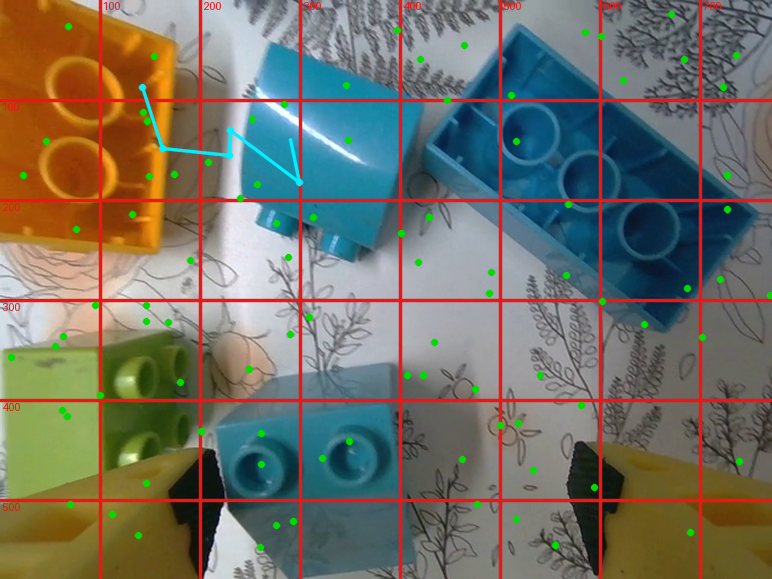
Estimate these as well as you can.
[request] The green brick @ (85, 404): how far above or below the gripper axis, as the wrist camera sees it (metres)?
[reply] 0.014 meters up.
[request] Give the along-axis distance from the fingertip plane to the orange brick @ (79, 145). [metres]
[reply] 0.029 meters.
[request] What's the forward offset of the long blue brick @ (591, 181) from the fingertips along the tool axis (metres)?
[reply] 0.031 meters.
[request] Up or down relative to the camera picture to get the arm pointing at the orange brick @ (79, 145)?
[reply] Up.
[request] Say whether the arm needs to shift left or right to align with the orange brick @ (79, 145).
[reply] Left.
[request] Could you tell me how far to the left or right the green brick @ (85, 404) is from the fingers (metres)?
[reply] 0.060 meters to the left.
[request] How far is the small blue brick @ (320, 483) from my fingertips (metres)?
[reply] 0.017 meters.
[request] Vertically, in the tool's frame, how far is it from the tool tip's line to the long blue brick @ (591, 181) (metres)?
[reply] 0.050 meters up.
